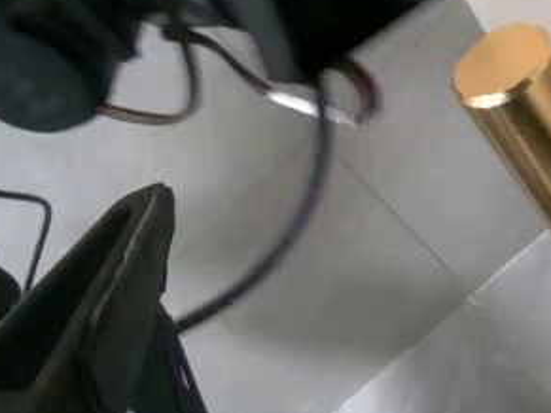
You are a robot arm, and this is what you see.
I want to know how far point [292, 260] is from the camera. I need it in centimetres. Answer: It's about 75.6 cm away.
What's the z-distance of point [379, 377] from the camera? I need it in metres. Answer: Approximately 0.908 m.
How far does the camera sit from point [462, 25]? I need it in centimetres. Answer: Roughly 60.5 cm.
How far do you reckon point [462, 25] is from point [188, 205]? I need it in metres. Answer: It's about 0.339 m.
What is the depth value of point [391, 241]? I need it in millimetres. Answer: Its depth is about 769 mm.
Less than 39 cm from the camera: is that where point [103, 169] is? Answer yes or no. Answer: no
